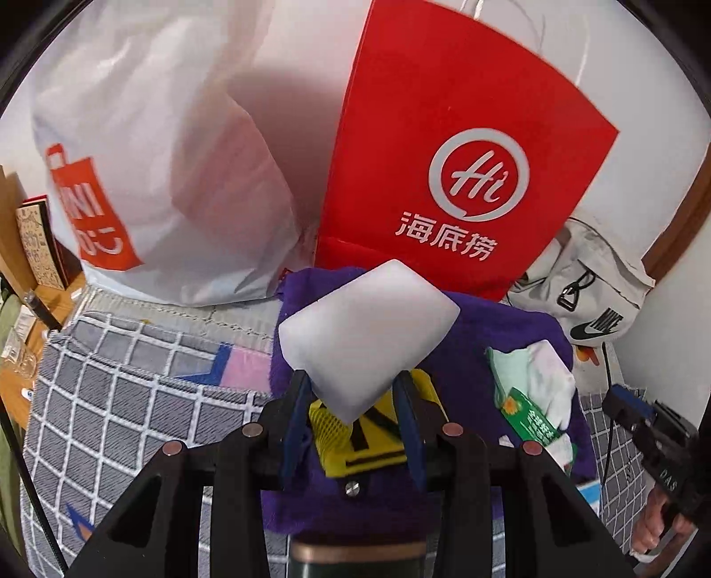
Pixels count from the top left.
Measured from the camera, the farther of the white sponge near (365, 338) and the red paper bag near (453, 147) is the red paper bag.
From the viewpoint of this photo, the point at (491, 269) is 25.1 cm away.
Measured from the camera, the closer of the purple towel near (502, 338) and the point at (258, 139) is the point at (258, 139).
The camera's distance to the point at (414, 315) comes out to 12.0 cm.
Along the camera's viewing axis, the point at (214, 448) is 6.9 cm out.
